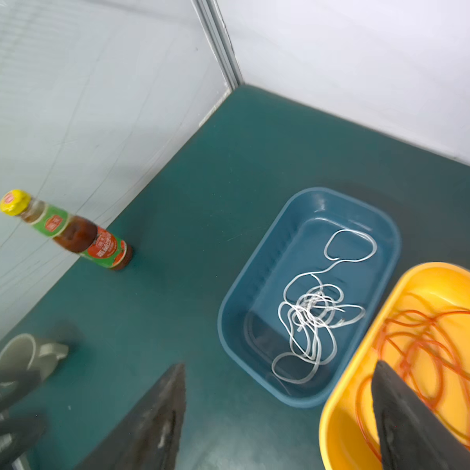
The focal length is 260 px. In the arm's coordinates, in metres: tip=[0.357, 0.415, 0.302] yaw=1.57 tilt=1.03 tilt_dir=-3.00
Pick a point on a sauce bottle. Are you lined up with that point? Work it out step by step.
Sauce bottle: at (73, 231)
Spot straight below the gripper: (319, 395)
Offset right in the image ≈ -0.344 m
Offset up in the image ≈ 0.194 m
Image right, in the arm's axes = (cos(yaw), sin(yaw)) = (cos(1.57), sin(1.57)) = (0.001, 1.000)
Image up, in the arm's axes = (-sin(yaw), cos(yaw)) = (-1.000, 0.001)
Move = offset right * image right + offset up * image up = -0.344 * (0.001, 1.000) + 0.194 * (-1.000, 0.001) = (-0.194, -0.344) m
Goal = tip + move = (0.357, 0.415) + (-0.194, -0.344) = (0.163, 0.071) m
Length of the move = sqrt((-0.194)^2 + (-0.344)^2) = 0.395 m
Lined up (within 0.02 m)? 0.395 >= 0.02, so no
